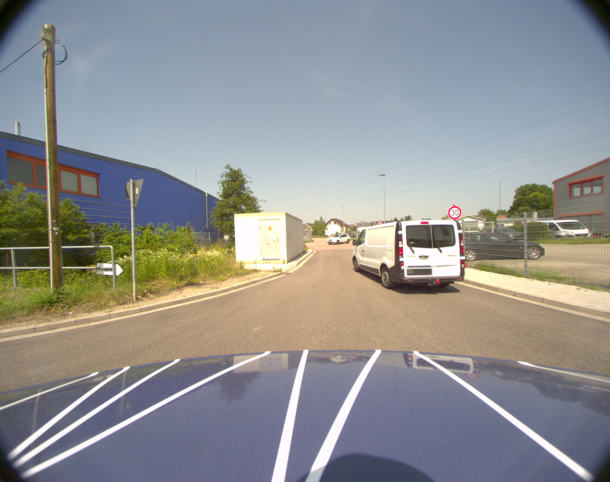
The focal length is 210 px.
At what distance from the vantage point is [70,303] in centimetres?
494

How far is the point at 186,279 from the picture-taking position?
790 cm

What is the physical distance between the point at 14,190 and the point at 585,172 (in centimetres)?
4266

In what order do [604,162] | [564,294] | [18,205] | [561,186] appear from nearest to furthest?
[564,294] < [18,205] < [604,162] < [561,186]

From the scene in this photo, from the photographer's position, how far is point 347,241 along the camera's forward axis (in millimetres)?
33174

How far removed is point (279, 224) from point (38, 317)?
889 centimetres

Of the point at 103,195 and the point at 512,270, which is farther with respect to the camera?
the point at 103,195

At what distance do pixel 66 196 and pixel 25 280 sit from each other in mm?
6371

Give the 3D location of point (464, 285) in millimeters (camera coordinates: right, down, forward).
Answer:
(3684, 978, 4989)

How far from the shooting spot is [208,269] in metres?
8.74

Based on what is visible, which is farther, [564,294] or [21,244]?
[21,244]

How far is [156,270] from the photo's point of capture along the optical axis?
7.28 metres

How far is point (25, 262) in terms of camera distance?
1092 cm

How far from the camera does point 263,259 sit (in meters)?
12.1

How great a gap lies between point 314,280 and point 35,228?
13656 mm

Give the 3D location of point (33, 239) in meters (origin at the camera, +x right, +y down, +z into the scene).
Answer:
(-11.94, -0.18, 9.36)

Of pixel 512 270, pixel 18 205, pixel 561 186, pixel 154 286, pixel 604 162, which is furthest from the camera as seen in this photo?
pixel 561 186

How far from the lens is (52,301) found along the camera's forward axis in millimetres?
4849

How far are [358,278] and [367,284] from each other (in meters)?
1.20

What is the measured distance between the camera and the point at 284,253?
11939 mm

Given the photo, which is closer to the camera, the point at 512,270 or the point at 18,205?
the point at 512,270

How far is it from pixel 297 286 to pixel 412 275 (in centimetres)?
392

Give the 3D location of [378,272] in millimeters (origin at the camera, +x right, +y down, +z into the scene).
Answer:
(2246, 897, 6691)
